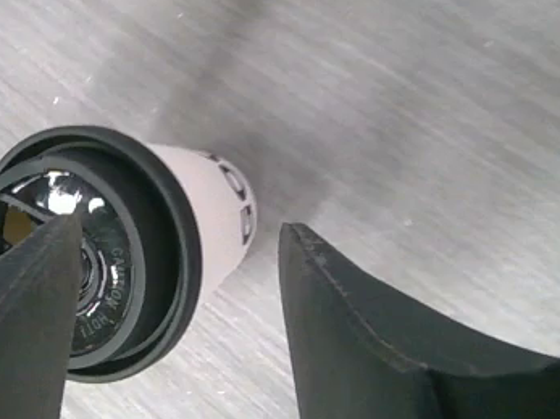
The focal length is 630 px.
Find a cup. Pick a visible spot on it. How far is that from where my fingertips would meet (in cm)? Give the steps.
Where the fingertips would meet: pixel (176, 236), depth ≈ 14.9 cm
Cup: pixel (170, 213), depth ≈ 20.3 cm
Ahead = object depth − fingertip depth = 20.3 − 14.9 = 5.4 cm
Right of the fingertips ≈ -0.3 cm
Down from the fingertips ≈ -0.1 cm
Total distance = √(ahead² + right² + down²) = √(5.4² + (-0.3)² + (-0.1)²) = 5.4 cm
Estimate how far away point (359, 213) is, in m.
0.285
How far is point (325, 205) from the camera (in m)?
0.291
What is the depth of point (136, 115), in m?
0.328
